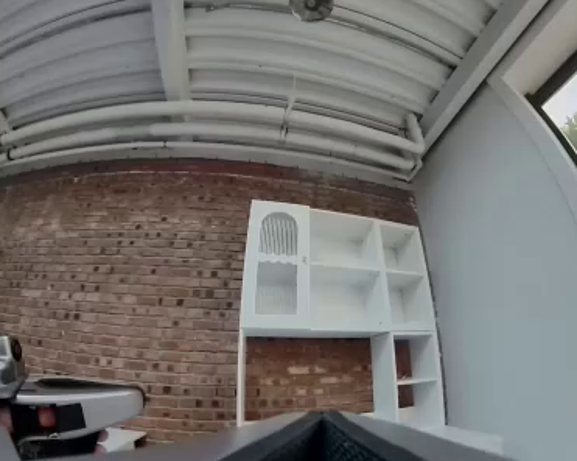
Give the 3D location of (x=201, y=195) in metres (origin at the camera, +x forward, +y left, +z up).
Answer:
(1.623, 0.590, 0.251)

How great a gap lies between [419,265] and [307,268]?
697 millimetres

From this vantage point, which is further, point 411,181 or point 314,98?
point 411,181

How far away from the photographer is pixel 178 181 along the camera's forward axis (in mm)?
1668

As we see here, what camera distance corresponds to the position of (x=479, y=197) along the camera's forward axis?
119.0 cm

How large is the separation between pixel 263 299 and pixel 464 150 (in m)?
1.627

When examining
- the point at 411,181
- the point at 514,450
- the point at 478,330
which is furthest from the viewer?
the point at 411,181

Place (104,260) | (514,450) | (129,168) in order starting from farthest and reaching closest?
(129,168), (104,260), (514,450)

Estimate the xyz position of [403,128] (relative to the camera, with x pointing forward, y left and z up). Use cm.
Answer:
(188.7, -94.3, 91.9)

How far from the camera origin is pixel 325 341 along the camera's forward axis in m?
1.190

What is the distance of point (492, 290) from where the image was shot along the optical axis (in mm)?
951

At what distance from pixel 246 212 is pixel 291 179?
45.1cm

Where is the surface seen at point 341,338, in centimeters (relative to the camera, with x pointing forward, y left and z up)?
(120.9, -29.7, -61.0)

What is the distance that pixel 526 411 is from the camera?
51.0 centimetres

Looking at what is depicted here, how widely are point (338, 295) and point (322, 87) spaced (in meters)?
1.498

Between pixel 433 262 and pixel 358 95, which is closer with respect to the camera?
pixel 433 262

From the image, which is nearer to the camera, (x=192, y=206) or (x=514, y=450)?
(x=514, y=450)

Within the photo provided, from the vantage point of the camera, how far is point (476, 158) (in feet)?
4.146

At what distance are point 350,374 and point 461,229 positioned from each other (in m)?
1.155

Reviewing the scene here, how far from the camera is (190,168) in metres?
1.746

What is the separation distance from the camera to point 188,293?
1.253 m

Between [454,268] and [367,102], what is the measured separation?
1404 mm

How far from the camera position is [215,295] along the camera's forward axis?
49.87 inches
